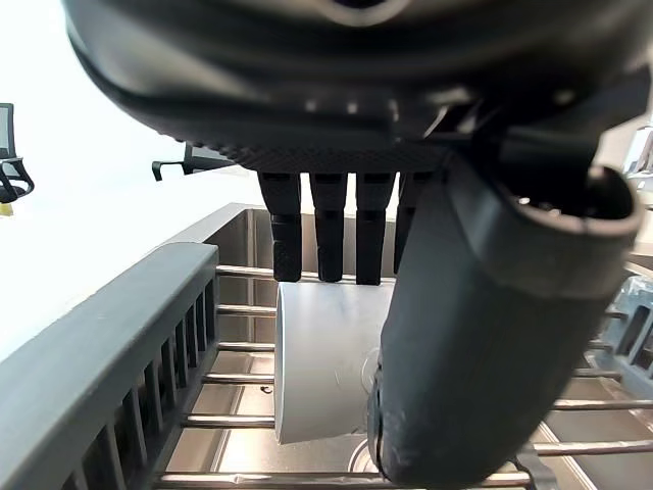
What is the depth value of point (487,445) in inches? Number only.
2.5
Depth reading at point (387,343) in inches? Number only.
3.0
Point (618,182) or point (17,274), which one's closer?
point (618,182)
